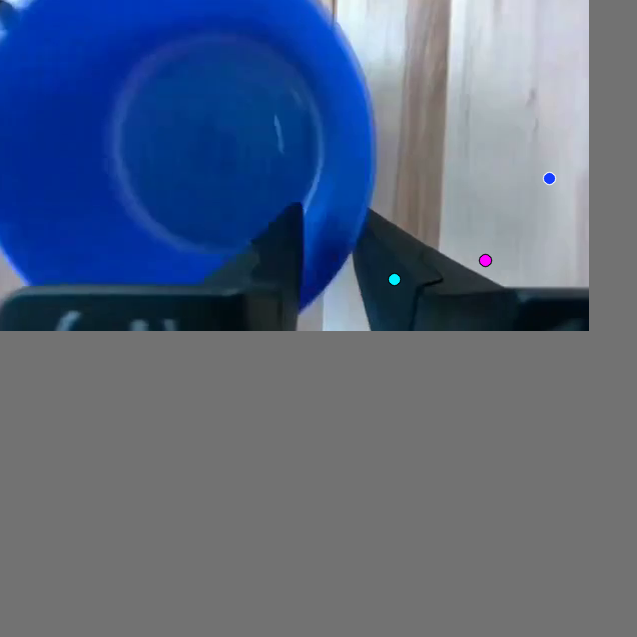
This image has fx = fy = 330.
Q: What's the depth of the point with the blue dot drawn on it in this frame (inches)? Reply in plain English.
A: Around 4.7 in.
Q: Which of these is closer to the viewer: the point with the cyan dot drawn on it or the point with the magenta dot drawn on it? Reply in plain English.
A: Closer: the point with the cyan dot drawn on it
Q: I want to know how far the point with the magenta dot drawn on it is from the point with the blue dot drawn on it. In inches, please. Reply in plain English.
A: Straight line: 1.6 in.
